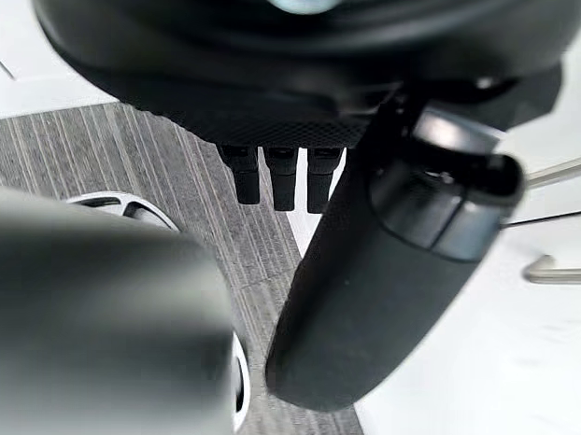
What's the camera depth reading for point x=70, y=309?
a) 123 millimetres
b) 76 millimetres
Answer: a
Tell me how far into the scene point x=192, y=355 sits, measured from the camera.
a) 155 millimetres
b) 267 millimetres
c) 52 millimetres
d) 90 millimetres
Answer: d
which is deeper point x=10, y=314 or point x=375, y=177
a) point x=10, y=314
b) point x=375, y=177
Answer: a
